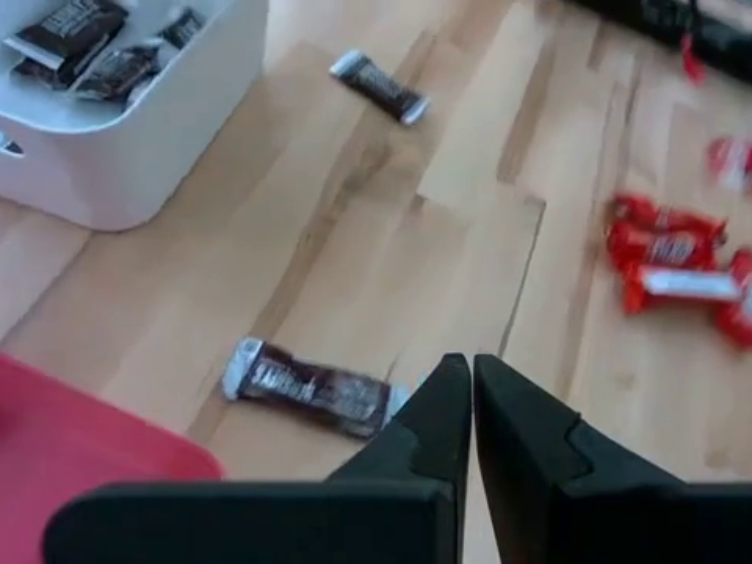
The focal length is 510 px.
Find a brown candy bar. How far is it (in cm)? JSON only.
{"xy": [343, 398], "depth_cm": 24.5}
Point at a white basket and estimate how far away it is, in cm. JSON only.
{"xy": [99, 166], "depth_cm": 22.2}
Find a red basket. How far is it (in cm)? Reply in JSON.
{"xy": [33, 444], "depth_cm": 21.1}
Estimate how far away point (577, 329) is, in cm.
31.3
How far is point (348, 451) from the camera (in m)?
0.244
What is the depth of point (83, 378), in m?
0.231
